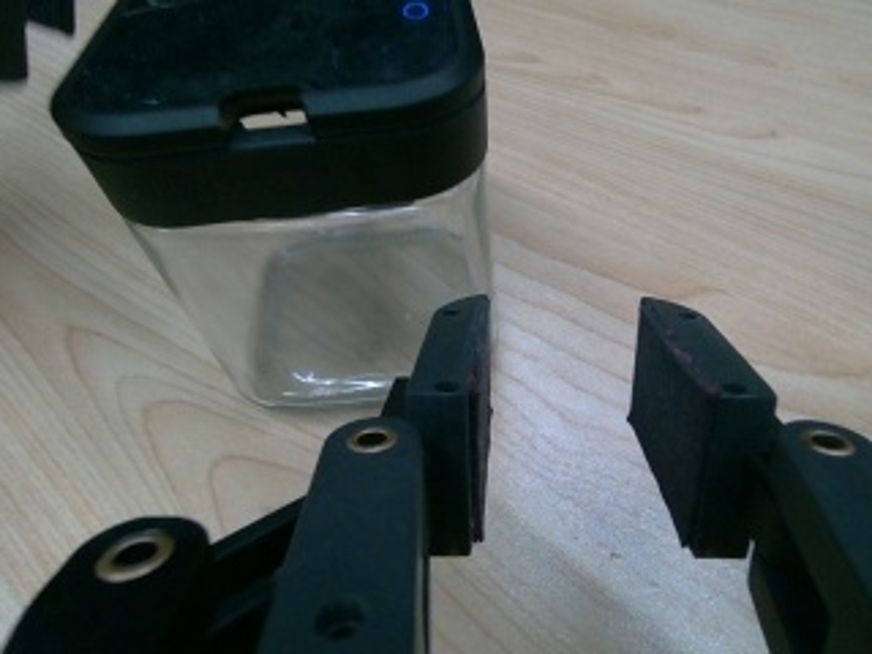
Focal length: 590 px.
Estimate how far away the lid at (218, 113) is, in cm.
9.3
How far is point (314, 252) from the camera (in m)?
0.112
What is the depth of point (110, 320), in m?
0.182
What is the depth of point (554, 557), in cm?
13.1
